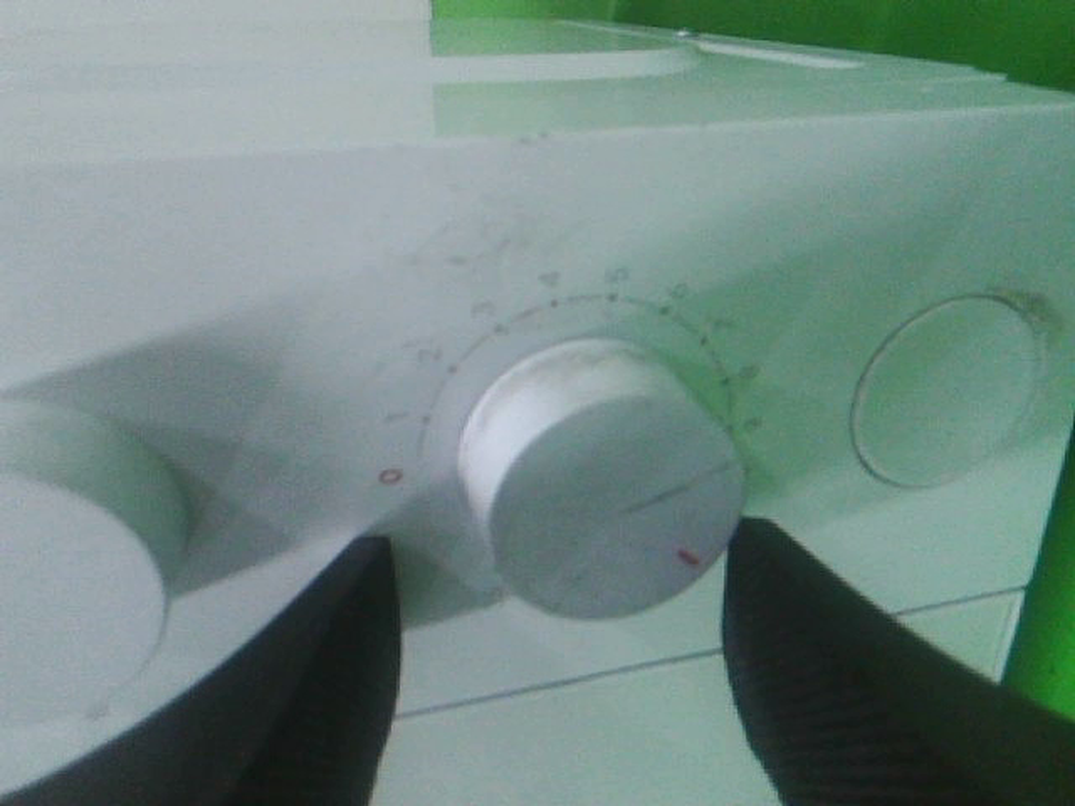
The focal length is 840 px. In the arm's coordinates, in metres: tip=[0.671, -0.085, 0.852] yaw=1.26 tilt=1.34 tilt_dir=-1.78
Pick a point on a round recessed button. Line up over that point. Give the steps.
Round recessed button: pixel (949, 392)
Going straight down, the gripper lands at: (540, 591)
Gap right in the image ≈ -0.009 m (measured in the arm's xy plane; from this camera angle, the point appears right of the landing spot)
Gap up in the image ≈ 0.019 m
Image right, in the arm's axes = (cos(yaw), sin(yaw)) = (cos(1.26), sin(1.26)) = (0.306, 0.952)
Image up, in the arm's axes = (-sin(yaw), cos(yaw)) = (-0.952, 0.306)
Move = gap right × image right + gap up × image up = -0.009 × (0.306, 0.952) + 0.019 × (-0.952, 0.306) = (-0.021, -0.003) m
Target = tip + move = (0.671, -0.085) + (-0.021, -0.003) = (0.650, -0.088) m
Distance to move = √((-0.021)² + (-0.003)²) = 0.021 m
Lined up before moving (within 0.02 m)? 0.021 ≥ 0.02, so no
